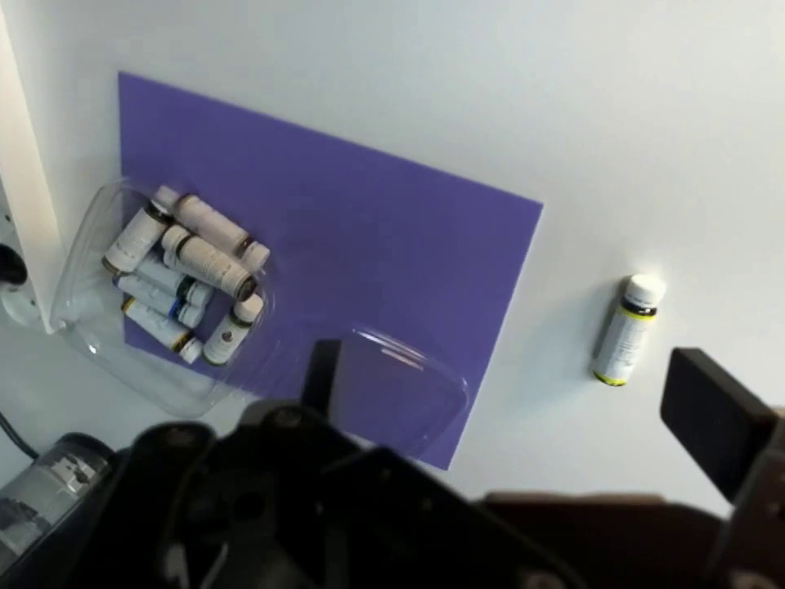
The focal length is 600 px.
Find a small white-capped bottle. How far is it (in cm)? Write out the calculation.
Pixel: (623, 339)
Endpoints: (603, 382), (648, 275)
Span in the image = sqrt((648 - 603)**2 + (382 - 275)**2) = 116 px
Physical span ~ 8.1 cm
Depth = focal length * physical span / span in the image = 600 * 8.1 / 116 = 41.9 cm
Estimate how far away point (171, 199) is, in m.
0.459
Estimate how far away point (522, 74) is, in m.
0.370
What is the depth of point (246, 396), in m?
0.564
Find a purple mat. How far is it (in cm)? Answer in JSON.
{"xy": [366, 212], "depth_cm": 44.2}
